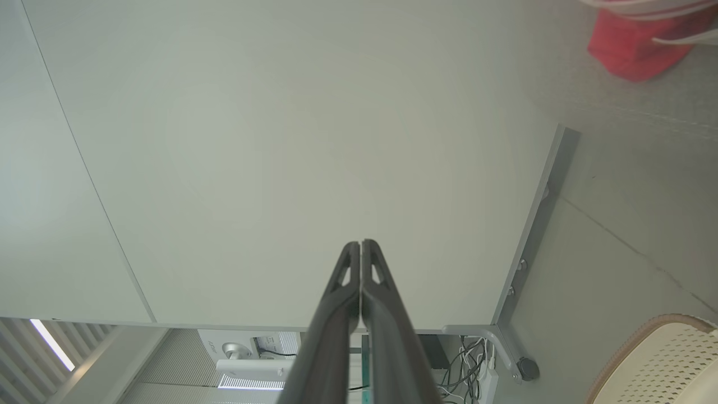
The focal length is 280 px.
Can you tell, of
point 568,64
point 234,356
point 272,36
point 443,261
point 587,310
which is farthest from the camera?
point 234,356

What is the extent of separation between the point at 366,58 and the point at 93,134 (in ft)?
2.18

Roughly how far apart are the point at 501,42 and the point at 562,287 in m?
0.61

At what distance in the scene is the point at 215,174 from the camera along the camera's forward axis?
0.69 metres

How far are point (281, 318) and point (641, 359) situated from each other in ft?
2.87

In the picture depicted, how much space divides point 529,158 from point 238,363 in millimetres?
1395

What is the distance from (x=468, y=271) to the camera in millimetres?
834

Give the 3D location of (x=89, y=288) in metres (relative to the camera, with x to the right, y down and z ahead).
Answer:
(-0.872, 0.204, 0.858)

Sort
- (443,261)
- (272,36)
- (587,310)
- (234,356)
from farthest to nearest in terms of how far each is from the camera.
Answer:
(234,356), (443,261), (587,310), (272,36)

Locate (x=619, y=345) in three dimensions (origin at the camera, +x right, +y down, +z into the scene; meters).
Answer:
(0.530, 0.245, 0.541)

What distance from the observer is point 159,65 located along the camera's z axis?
571 mm

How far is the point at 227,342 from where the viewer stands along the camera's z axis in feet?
4.26

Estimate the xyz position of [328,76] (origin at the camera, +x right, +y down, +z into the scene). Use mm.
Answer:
(-66, -322, 591)

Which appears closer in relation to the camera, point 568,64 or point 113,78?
point 568,64

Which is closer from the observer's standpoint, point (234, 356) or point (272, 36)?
point (272, 36)

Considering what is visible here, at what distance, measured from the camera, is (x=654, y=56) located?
14.6 cm

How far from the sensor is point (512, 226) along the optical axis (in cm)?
76.2

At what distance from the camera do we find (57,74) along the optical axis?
56.6 centimetres

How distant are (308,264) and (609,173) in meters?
0.77

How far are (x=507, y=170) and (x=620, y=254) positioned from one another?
29.1cm

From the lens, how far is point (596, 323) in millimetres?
600

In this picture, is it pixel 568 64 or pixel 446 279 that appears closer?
pixel 568 64

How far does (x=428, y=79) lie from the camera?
1.946 feet
